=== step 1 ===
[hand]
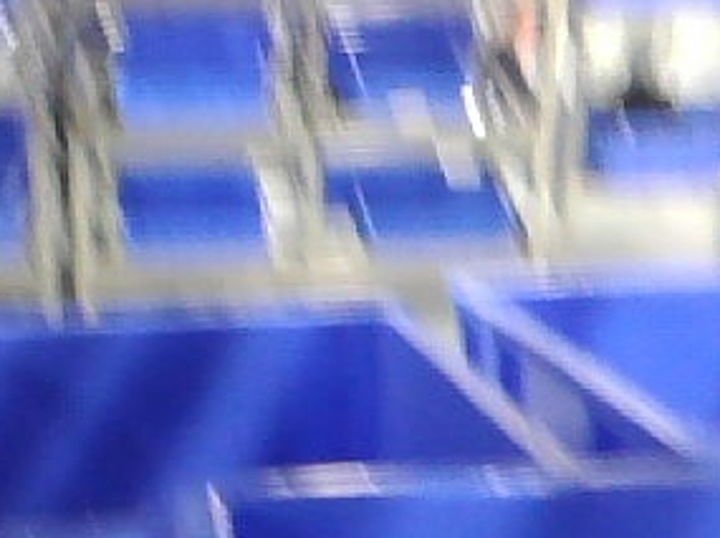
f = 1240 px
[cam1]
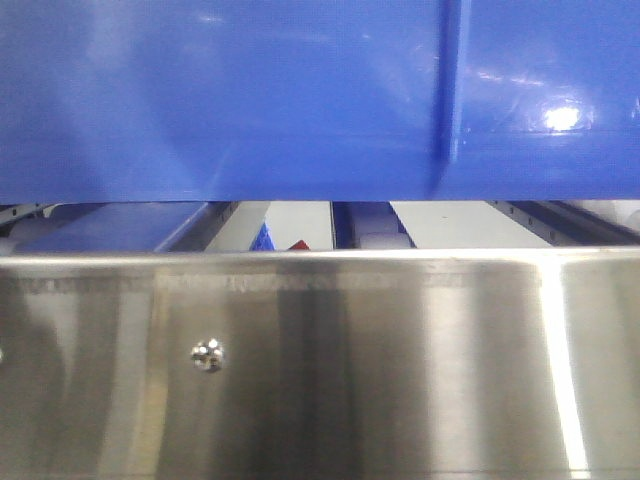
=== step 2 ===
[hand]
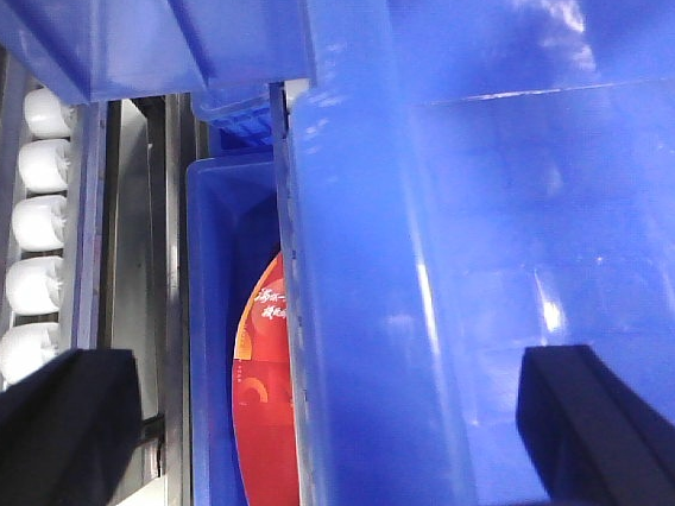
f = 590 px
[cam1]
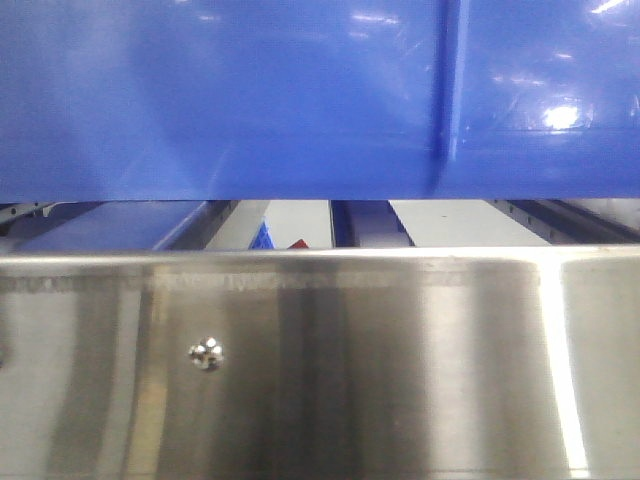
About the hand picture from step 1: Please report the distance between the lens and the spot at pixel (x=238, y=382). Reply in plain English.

It's 87.4cm away.

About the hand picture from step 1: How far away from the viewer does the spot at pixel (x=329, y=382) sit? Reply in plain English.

87.1cm or so.

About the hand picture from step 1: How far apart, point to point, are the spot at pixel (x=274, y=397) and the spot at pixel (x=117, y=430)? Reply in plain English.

That's roughly 11.6cm.

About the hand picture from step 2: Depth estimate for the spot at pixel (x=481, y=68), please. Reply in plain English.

It's roughly 27.6cm from the lens.

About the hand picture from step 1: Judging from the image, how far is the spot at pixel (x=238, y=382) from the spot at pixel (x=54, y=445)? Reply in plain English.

I get 14.3cm.

